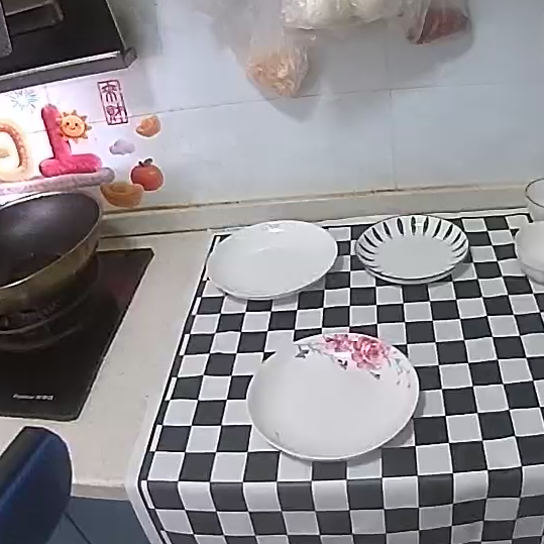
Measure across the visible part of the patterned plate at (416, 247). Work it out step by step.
Actual span: about 16.9 cm
Opposite edges: (353, 249), (468, 249)
Apparent span = 468 - 353 = 115 px
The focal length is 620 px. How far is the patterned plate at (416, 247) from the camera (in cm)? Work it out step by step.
Depth = focal length * actual span / apparent span = 620 * 16.9 / 115 = 91.1 cm
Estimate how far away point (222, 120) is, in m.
0.91
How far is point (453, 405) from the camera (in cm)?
64.8
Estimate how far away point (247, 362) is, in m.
0.74
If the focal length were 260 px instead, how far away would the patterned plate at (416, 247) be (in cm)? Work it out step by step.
Depth = focal length * actual span / apparent span = 260 * 16.9 / 115 = 38.2 cm
